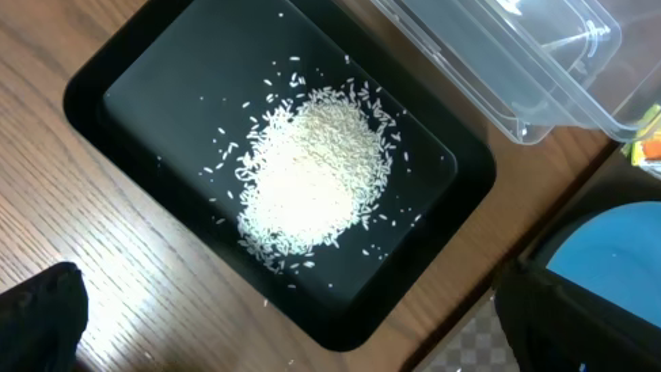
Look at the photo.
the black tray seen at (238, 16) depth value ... 34.8 centimetres
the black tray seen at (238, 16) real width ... 20.3 centimetres
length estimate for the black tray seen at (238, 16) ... 28.7 centimetres
